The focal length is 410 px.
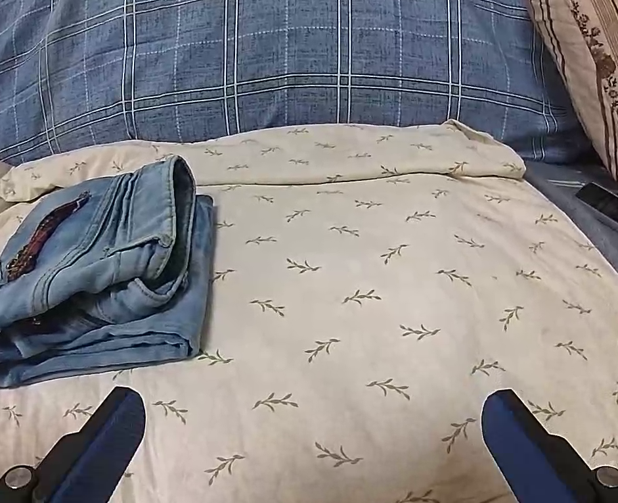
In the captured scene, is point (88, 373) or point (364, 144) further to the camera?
point (364, 144)

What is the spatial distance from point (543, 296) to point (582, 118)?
0.28 metres

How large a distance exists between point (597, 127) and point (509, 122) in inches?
5.58

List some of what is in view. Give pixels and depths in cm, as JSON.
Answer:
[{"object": "bare quilt", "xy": [370, 348], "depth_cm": 26.3}, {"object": "large blue plaid pillow", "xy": [278, 20], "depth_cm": 48.3}]

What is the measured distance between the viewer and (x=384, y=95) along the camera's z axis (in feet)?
1.67

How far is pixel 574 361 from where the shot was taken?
0.772 feet

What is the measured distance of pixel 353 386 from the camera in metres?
0.24

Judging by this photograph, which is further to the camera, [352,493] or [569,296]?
[569,296]

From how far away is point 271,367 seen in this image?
0.26m

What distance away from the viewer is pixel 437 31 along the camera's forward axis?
1.546ft

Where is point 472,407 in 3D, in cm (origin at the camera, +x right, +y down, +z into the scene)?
(10.0, 9.5, 22.0)

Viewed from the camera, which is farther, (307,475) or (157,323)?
(157,323)

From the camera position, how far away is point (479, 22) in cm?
46.2

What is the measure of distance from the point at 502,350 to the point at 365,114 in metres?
0.37

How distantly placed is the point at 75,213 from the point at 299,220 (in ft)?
0.69

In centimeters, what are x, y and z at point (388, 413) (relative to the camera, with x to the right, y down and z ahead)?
(4.8, 9.6, 22.5)

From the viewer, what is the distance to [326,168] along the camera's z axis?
1.461ft

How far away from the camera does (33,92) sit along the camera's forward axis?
51.0 cm
